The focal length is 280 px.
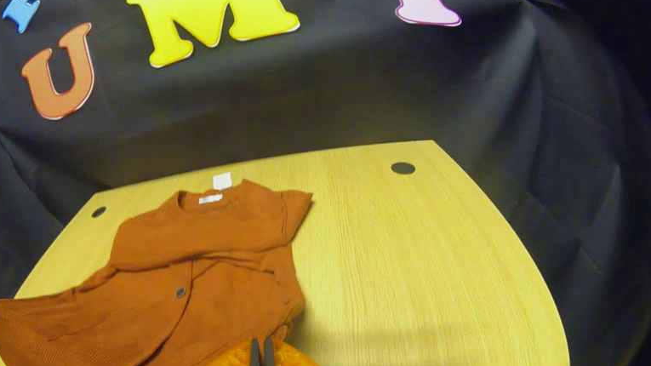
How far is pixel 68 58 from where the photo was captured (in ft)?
1.395

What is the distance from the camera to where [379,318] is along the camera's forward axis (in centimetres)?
30.3

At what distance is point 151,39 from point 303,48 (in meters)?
0.363

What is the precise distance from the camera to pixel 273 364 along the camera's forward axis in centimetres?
9.6

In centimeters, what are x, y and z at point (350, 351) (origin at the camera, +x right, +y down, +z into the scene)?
(4.1, 21.7, 26.4)

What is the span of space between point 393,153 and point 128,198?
77.0 centimetres

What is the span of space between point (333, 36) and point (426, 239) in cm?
51.3

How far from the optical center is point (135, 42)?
473 mm

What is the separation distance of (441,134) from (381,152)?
0.637 feet

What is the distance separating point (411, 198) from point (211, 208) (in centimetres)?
41.8

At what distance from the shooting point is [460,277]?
343mm

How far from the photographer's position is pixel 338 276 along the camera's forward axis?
37.4cm

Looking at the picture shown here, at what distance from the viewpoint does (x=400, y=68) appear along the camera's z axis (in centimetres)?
60.3

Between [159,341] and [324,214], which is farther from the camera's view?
[324,214]

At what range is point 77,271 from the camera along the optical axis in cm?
39.1

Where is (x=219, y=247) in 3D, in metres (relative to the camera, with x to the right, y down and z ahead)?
(-0.175, 0.120, 0.420)

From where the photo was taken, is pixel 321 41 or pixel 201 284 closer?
pixel 201 284

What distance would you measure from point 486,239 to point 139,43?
2.830 feet

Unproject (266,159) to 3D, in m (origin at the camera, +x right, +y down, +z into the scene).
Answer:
(-0.158, -0.075, 0.740)

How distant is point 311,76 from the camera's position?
60.2 cm

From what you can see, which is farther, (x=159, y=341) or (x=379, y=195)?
(x=379, y=195)

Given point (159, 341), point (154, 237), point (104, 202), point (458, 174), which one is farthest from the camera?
point (104, 202)

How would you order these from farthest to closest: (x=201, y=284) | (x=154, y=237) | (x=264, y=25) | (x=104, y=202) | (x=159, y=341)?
1. (x=104, y=202)
2. (x=264, y=25)
3. (x=154, y=237)
4. (x=201, y=284)
5. (x=159, y=341)
